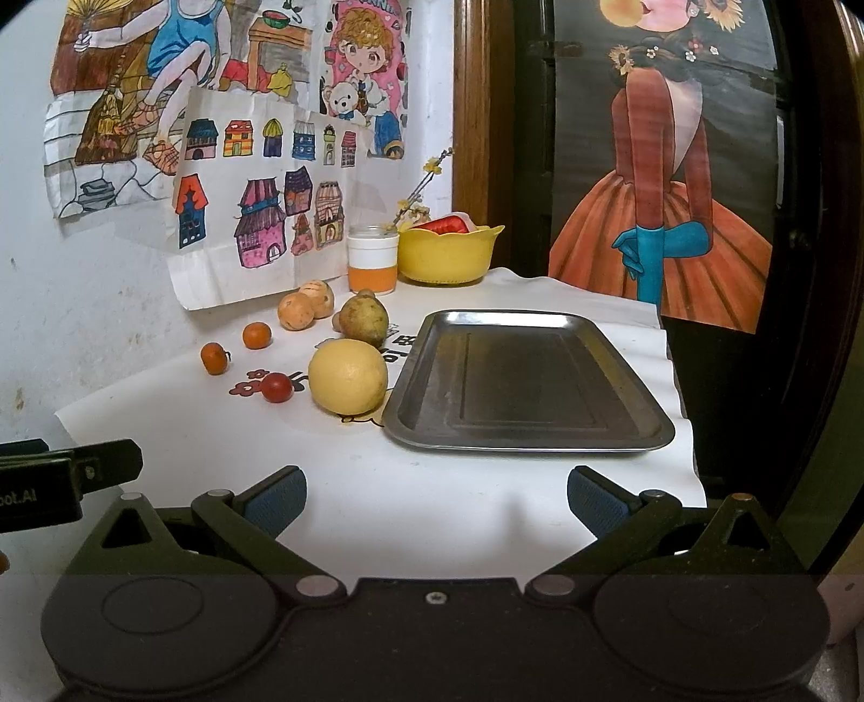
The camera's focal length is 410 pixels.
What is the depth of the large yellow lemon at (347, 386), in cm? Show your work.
Physical size ≈ 5.5 cm
Opposite edges: (347, 339), (347, 415)
Size in pixels = 415 − 339 = 76 px
Depth = focal length × physical size ÷ size in pixels = 410 × 5.5 ÷ 76 = 29.7 cm
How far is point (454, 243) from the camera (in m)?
0.626
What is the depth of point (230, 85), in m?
0.341
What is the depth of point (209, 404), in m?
0.300
